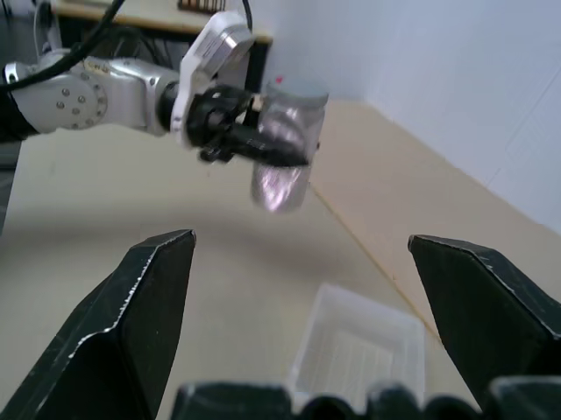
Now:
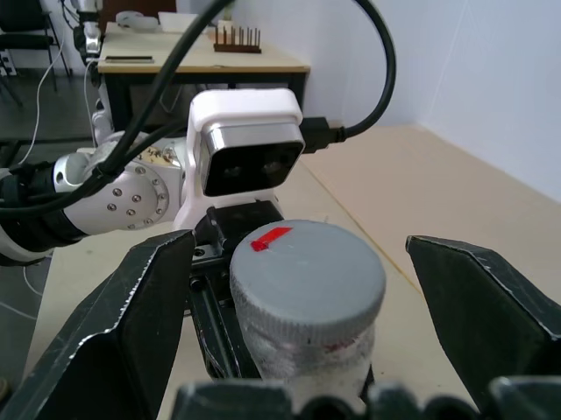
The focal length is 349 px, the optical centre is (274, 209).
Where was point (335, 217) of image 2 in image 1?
hidden
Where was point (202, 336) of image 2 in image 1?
moved
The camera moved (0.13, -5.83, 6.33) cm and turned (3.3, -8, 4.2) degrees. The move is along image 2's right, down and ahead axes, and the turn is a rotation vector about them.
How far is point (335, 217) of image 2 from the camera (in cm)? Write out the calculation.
Same point in image 1: hidden, so can't triangulate
Estimated depth ≈ 50.0 cm
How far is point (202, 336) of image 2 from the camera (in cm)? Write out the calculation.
Same point in image 1: it moved, so can't triangulate
Estimated depth ≈ 14.2 cm
